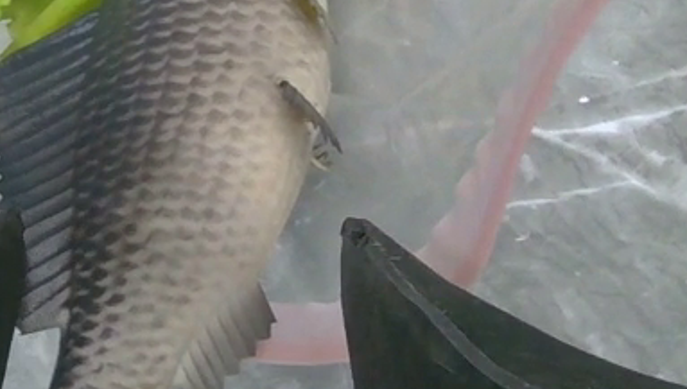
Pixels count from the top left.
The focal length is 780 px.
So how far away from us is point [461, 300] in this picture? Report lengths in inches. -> about 4 inches
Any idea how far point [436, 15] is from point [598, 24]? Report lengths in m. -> about 0.05 meters
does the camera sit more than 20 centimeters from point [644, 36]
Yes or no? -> yes
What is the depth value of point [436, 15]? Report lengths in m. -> about 0.28 meters
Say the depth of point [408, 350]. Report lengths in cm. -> about 10 centimeters
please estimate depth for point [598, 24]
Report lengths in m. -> about 0.28 meters
